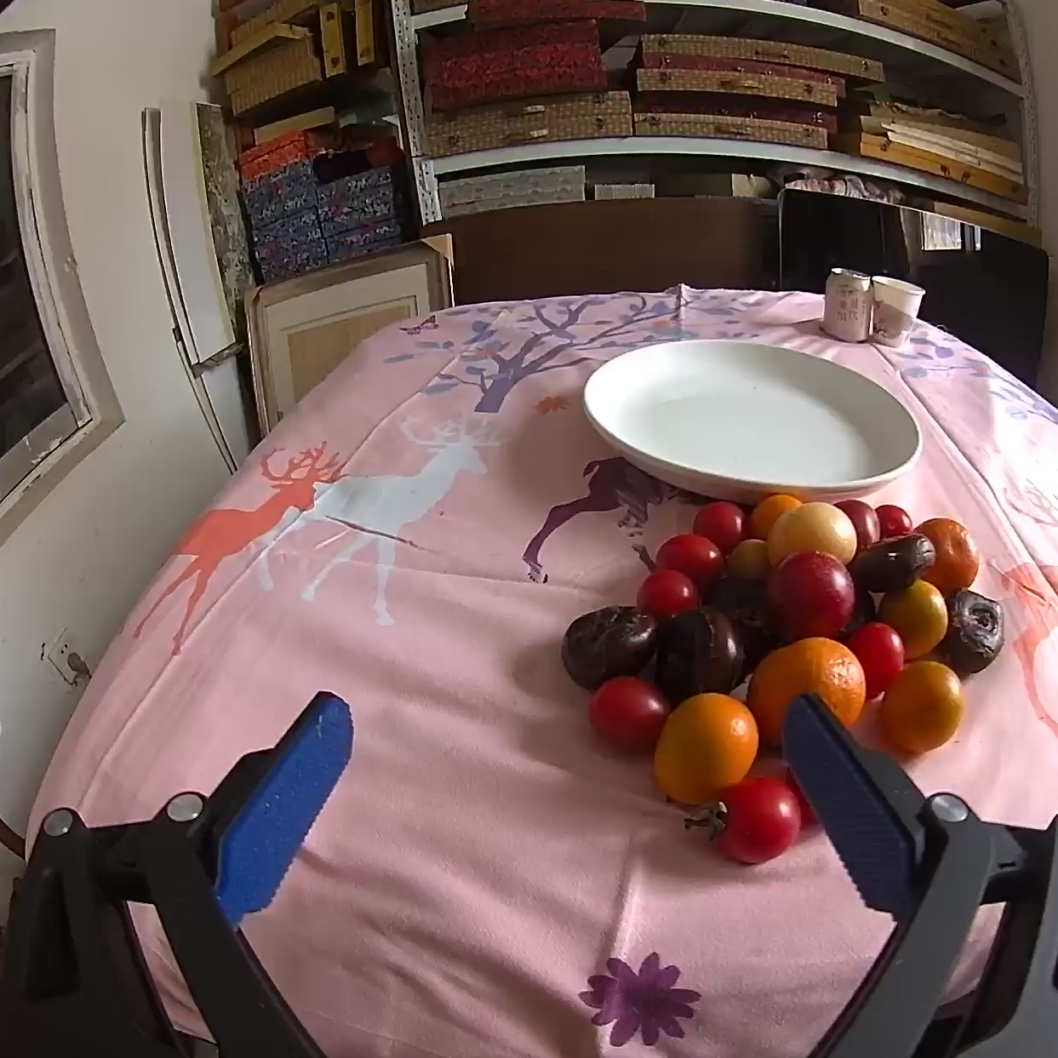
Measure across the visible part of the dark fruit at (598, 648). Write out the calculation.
Real size ≈ 4.2 cm
Opposite edges: (562, 661), (658, 627)
Apparent size = √((658 - 562)² + (661 - 627)²) = 102 px
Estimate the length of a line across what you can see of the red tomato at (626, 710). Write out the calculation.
Real size ≈ 2.6 cm
Opposite edges: (612, 745), (640, 680)
Apparent size = √((640 - 612)² + (745 - 680)²) = 71 px
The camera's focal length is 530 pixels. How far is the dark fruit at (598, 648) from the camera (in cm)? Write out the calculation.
Depth = focal length × real size / apparent size = 530 × 4.2 / 102 = 21.8 cm
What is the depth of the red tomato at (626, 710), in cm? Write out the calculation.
Depth = focal length × real size / apparent size = 530 × 2.6 / 71 = 19.4 cm
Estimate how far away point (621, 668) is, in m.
0.204
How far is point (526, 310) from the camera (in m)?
0.706
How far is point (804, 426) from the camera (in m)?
0.378
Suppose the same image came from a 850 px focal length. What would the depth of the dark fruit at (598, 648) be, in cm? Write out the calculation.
Depth = focal length × real size / apparent size = 850 × 4.2 / 102 = 35.0 cm
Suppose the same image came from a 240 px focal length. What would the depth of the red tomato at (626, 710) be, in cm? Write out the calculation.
Depth = focal length × real size / apparent size = 240 × 2.6 / 71 = 8.8 cm
